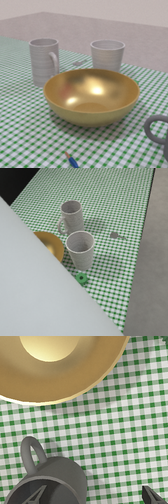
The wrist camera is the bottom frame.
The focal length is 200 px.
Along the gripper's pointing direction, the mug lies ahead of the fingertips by 3.9 cm.
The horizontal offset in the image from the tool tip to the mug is 4.5 cm left.
